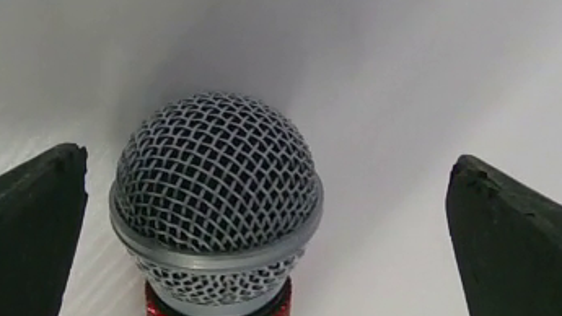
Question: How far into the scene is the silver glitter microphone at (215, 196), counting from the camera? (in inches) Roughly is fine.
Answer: about 5in

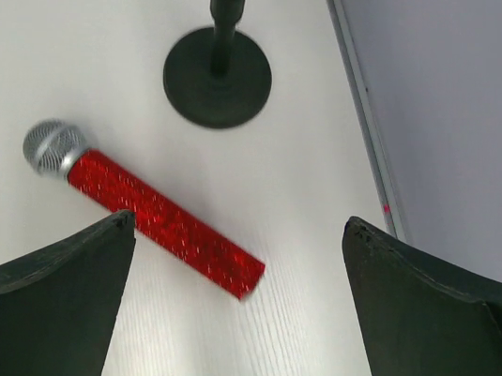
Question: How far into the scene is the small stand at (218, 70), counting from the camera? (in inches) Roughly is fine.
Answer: about 14in

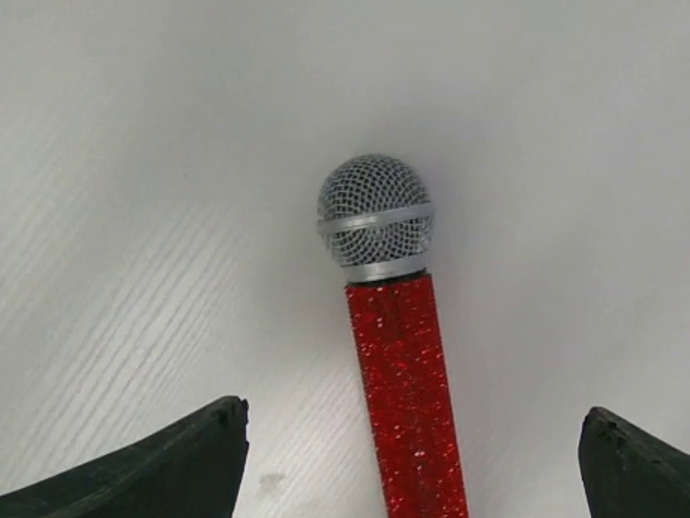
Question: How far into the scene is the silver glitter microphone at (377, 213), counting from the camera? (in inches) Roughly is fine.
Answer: about 9in

